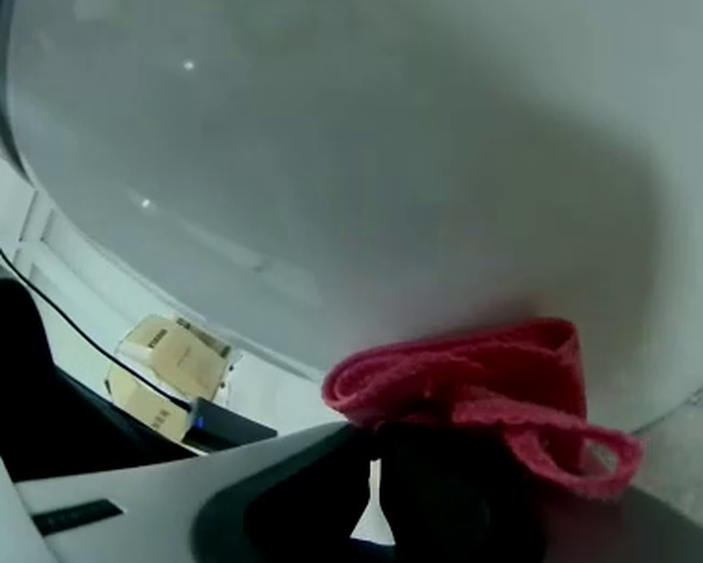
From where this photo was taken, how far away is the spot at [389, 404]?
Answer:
approximately 4.0 inches
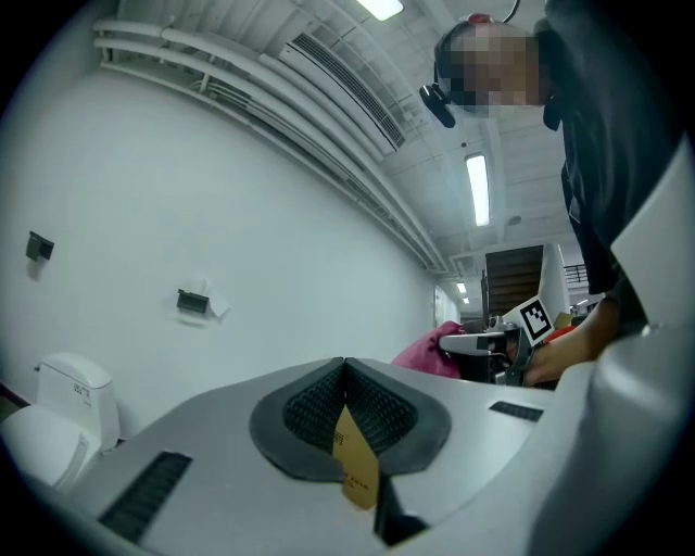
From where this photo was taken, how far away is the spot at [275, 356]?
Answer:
approximately 40.0 inches
